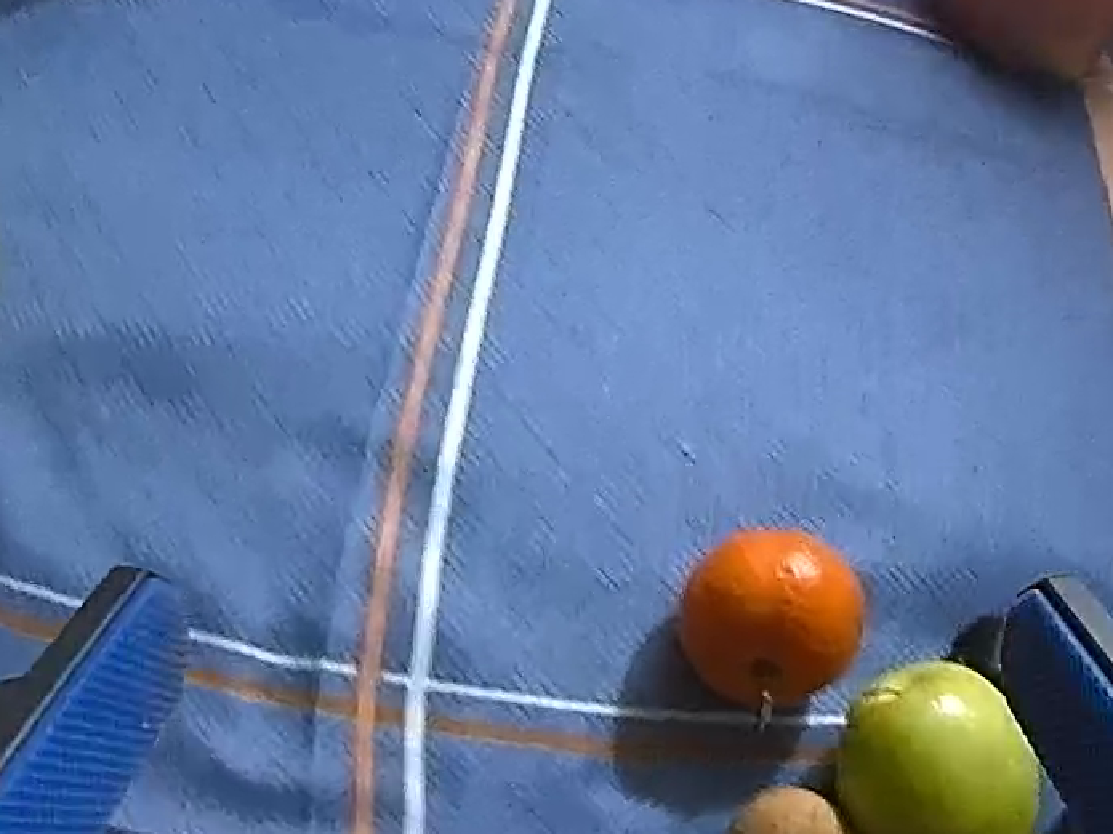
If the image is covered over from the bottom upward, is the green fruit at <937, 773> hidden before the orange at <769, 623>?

Yes.

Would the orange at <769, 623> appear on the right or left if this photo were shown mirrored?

Left.

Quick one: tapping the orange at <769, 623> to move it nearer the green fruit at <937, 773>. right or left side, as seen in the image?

Left.

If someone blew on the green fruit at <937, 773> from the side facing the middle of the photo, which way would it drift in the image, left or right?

Right.

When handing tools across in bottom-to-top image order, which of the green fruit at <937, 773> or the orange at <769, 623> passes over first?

The green fruit.

